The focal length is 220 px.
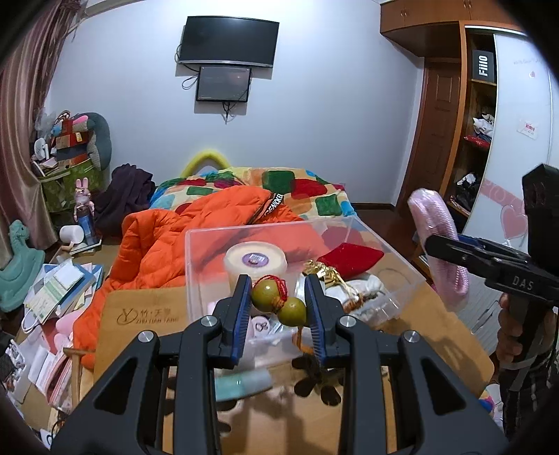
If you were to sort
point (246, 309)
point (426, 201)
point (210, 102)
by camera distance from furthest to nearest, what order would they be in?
point (210, 102), point (426, 201), point (246, 309)

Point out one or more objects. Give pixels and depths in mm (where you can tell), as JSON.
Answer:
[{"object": "clear plastic box", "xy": [196, 277]}, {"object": "red pouch", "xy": [351, 257], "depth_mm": 249}, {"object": "green double gourd charm", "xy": [280, 301], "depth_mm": 108}, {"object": "teal tube", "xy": [241, 383], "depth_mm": 155}, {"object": "orange jacket", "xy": [168, 252], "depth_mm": 325}]

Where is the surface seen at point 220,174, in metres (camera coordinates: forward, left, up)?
(1.047, 0.300, 0.261)

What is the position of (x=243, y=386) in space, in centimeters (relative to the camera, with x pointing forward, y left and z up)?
(15.3, 3.3, -14.6)

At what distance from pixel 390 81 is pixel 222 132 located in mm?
1787

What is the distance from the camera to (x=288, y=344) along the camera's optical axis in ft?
0.536

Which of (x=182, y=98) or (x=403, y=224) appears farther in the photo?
(x=403, y=224)

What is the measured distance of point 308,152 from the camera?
6.142ft

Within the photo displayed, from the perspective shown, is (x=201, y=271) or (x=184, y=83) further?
(x=184, y=83)

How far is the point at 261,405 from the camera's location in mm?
148

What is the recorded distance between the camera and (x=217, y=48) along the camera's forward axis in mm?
1139

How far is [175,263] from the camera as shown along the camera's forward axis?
1.005ft

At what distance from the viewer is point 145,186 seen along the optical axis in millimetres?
909

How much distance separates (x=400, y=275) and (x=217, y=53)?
1.743 m

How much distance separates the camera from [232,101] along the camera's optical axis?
1.420 meters

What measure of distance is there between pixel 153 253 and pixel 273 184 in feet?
2.387

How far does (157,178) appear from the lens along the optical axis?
156.3 centimetres

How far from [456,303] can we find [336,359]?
151 mm
